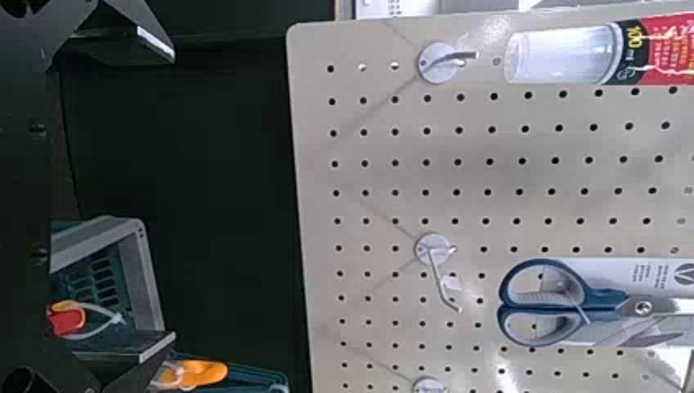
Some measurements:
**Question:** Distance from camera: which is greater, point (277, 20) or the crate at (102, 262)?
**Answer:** Point (277, 20), by depth.

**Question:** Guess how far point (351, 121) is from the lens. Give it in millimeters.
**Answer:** About 327 mm from the camera.

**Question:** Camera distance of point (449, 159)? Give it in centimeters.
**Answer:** That's 32.7 cm.

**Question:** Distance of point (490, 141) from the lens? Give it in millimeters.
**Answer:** 319 mm from the camera.

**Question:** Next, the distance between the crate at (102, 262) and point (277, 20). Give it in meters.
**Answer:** About 0.261 m, straight-line.

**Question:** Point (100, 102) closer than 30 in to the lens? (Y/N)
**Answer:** Y

